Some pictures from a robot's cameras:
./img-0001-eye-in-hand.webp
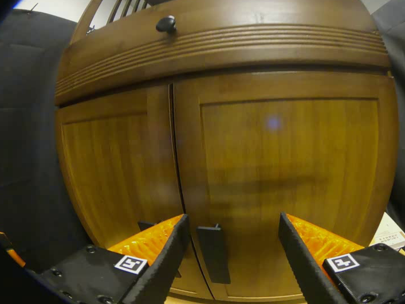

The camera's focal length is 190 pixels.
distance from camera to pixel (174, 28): 7.1 inches
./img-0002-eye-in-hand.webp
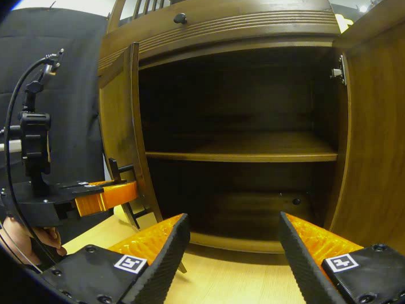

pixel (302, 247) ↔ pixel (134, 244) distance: 4.1 inches
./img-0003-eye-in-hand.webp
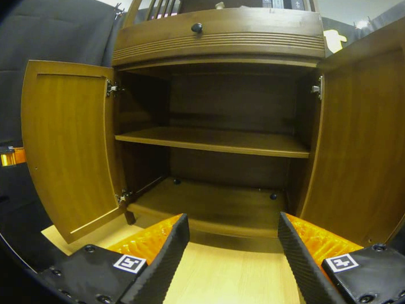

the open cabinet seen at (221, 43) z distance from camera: 12.6 inches
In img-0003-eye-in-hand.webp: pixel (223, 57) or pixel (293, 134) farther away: Pixel (293, 134)
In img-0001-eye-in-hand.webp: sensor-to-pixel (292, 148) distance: 6.4 inches
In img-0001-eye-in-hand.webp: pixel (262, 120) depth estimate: 6.6 inches
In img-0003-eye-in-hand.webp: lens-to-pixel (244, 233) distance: 17.2 inches
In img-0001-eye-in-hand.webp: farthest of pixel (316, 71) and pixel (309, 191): Pixel (309, 191)
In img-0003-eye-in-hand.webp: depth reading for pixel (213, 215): 20.6 inches
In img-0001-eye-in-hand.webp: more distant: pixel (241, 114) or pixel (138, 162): Pixel (138, 162)
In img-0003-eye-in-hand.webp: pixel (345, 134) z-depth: 7.6 inches
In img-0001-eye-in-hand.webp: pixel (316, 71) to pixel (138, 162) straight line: 9.3 inches
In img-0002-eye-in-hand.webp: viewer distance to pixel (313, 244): 3.3 inches
